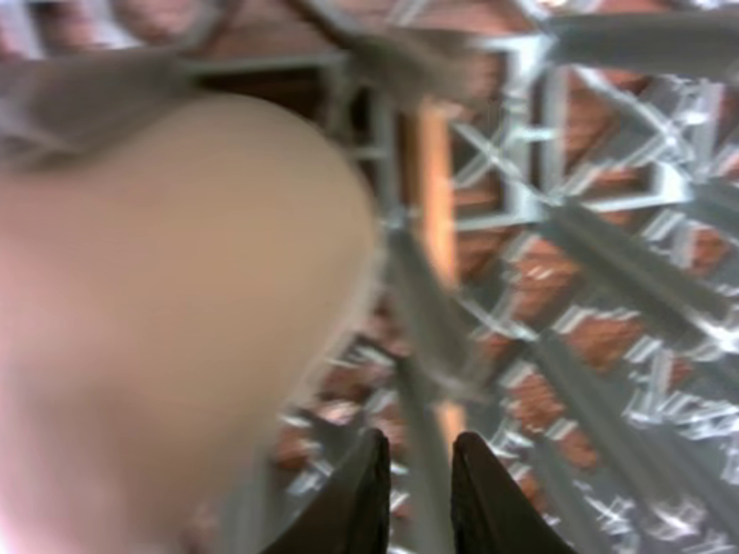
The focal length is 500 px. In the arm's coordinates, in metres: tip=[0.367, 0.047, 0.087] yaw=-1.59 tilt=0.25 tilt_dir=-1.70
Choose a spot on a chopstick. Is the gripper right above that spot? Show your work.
Chopstick: pixel (436, 188)
Spot straight below the gripper: (363, 287)
Offset right in the picture ≈ 0.020 m
Offset up in the picture ≈ 0.033 m
Picture right, in the arm's axes = (cos(yaw), sin(yaw)) = (cos(-1.59), sin(-1.59)) = (-0.019, -1.000)
Picture up, in the arm's axes = (-sin(yaw), cos(yaw)) = (1.000, -0.019)
Move = offset right × picture right + offset up × picture up = 0.020 × (-0.019, -1.000) + 0.033 × (1.000, -0.019) = (0.033, -0.021) m
Target = tip + move = (0.367, 0.047) + (0.033, -0.021) = (0.400, 0.026) m
Distance to move = √(0.033² + (-0.021)²) = 0.039 m
Lined up (within 0.02 m)? 0.039 ≥ 0.02, so no
